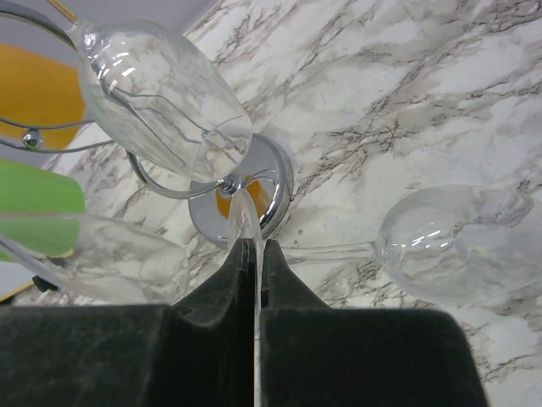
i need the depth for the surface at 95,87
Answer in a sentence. The surface at 95,87 has a depth from the camera of 6.2 inches.
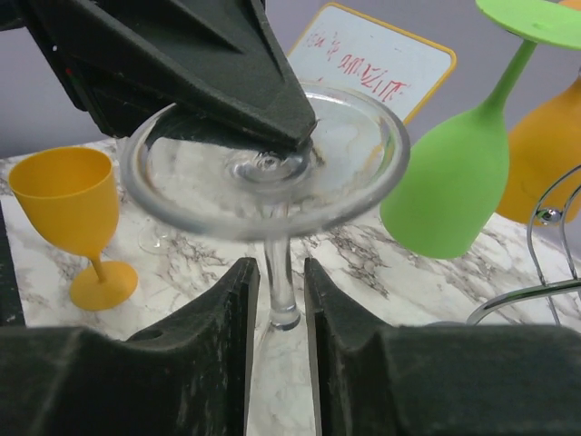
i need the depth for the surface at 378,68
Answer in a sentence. The surface at 378,68 has a depth from the camera of 22.4 inches.
